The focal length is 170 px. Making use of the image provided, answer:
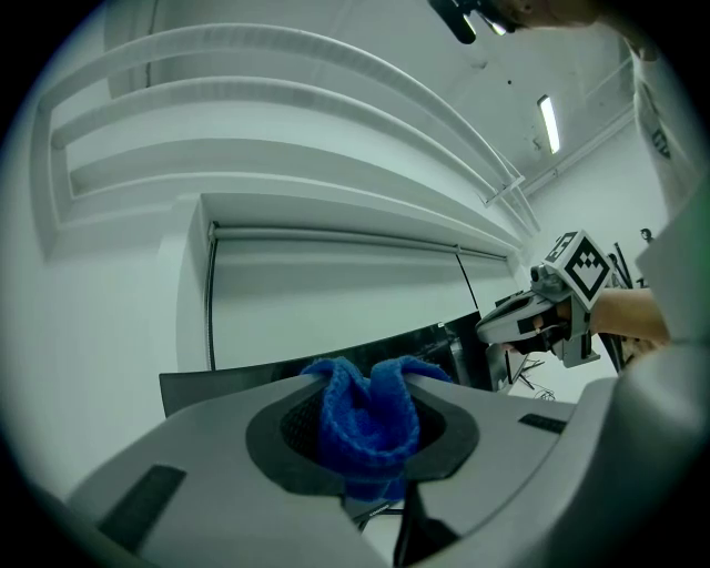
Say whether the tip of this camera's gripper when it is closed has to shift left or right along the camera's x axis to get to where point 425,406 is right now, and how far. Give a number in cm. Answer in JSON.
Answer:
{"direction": "right", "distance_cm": 2.5}

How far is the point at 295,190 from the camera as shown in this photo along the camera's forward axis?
633 millimetres

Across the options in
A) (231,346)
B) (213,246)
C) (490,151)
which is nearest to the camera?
(231,346)

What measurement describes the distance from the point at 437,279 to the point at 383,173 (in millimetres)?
801

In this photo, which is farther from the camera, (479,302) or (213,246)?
(479,302)

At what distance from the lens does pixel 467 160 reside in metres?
0.833

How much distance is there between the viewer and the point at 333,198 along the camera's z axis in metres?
0.702

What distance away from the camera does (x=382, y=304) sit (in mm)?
862

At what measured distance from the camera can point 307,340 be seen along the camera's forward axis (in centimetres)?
64.4

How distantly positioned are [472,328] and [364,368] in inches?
48.56

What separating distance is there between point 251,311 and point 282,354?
20.8cm

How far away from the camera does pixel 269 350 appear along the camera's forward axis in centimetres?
56.7

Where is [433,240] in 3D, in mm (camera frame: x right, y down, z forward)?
(610, -348, 1237)

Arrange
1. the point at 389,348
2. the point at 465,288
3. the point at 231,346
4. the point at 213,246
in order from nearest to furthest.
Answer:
the point at 389,348 → the point at 231,346 → the point at 213,246 → the point at 465,288

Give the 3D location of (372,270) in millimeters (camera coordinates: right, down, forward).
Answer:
(89, -77, 921)

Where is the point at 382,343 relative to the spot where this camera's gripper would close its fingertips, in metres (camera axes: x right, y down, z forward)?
(0.047, 0.072, 0.231)

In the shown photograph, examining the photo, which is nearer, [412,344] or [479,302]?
[412,344]

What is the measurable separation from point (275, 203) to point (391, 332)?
799 mm

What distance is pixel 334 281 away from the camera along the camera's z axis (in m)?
0.796

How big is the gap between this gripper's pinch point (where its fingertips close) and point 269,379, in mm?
218

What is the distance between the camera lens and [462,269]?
4.549 ft

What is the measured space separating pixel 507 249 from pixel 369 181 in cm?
234.2

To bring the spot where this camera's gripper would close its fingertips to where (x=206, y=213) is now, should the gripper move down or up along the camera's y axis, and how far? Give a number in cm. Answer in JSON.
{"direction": "up", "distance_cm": 34.4}

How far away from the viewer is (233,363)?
49.5 centimetres

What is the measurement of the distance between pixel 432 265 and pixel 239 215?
1.231 metres

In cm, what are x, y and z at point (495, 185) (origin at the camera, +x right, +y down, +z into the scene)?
(118.3, -83.8, 105.9)

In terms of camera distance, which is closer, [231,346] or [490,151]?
[231,346]
